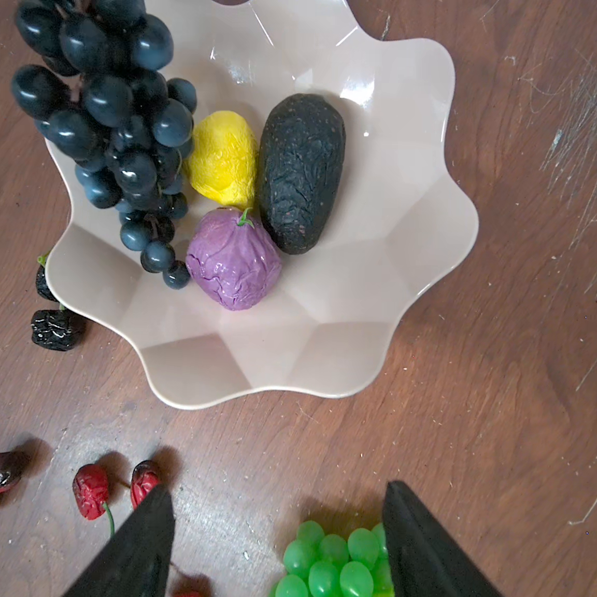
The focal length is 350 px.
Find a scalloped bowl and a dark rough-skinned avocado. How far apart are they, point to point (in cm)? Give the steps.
Scalloped bowl: pixel (262, 50), depth ~ 23.7 cm
Dark rough-skinned avocado: pixel (303, 141), depth ~ 20.3 cm
Offset across the image ~ 7.7 cm
Depth offset = 23.7 - 20.3 = 3.4 cm
Distance = sqrt(offset across the image**2 + depth offset**2) = sqrt(7.7**2 + 3.4**2) = 8.4 cm
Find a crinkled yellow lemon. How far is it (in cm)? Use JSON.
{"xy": [224, 156], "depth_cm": 21.4}
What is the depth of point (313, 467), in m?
0.243
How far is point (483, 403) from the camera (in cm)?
24.0
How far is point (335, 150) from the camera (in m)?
0.207
